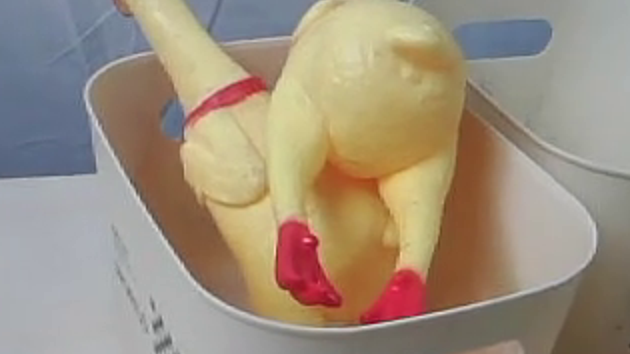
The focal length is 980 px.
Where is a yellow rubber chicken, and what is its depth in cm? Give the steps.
Location: (371, 89)
Endpoints: (270, 107), (457, 137)
Size in the image = √((457 − 270)² + (137 − 107)²) = 189 px
Physical size ≈ 8.5 cm
Depth = focal length × physical size / size in the image = 980 × 8.5 / 189 = 44.1 cm
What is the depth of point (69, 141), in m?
0.86
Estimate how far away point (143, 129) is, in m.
0.54
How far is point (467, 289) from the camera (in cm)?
49.6
